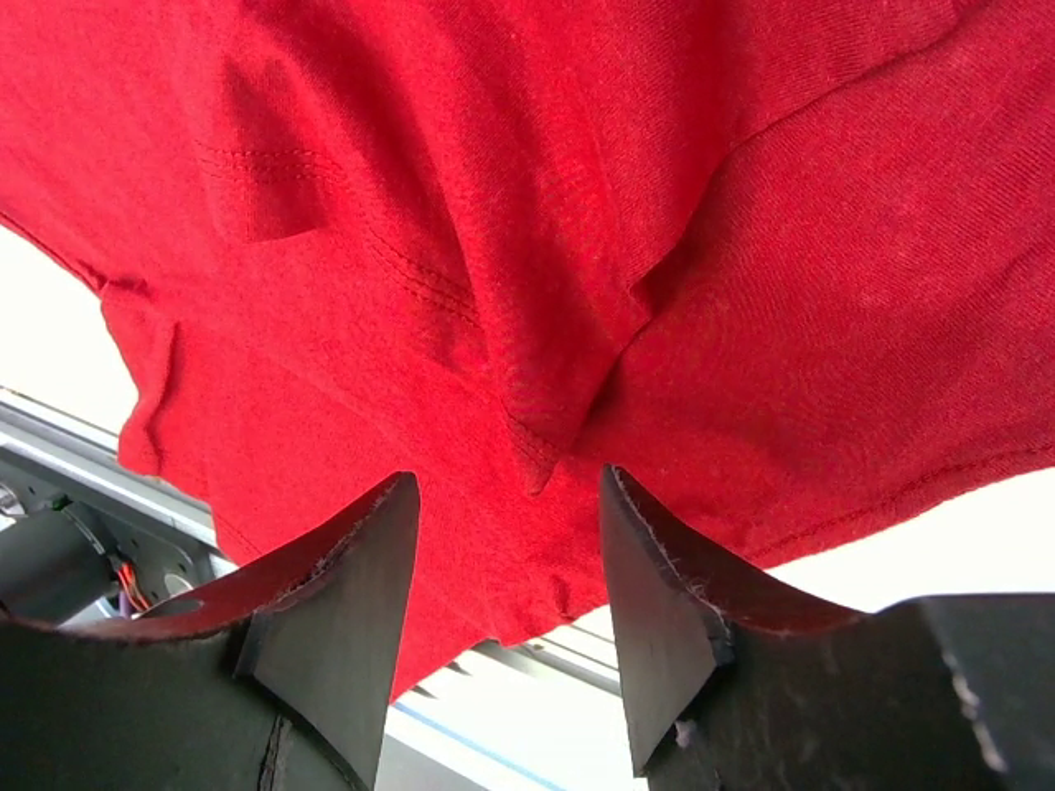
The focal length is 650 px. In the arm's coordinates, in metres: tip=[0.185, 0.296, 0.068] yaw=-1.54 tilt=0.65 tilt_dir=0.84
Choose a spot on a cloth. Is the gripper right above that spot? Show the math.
Cloth: pixel (497, 248)
Where the gripper would land: (555, 439)
Gap right in the image ≈ -0.015 m
Gap up in the image ≈ 0.048 m
Image right, in the arm's axes = (cos(yaw), sin(yaw)) = (cos(-1.54), sin(-1.54)) = (0.031, -1.000)
Image up, in the arm's axes = (-sin(yaw), cos(yaw)) = (1.000, 0.031)
Move = gap right * image right + gap up * image up = -0.015 * (0.031, -1.000) + 0.048 * (1.000, 0.031) = (0.048, 0.016) m
Target = tip + move = (0.185, 0.296) + (0.048, 0.016) = (0.233, 0.312) m
Length of the move = sqrt(0.048^2 + 0.016^2) = 0.051 m
Lined up (within 0.02 m)? 0.051 >= 0.02, so no
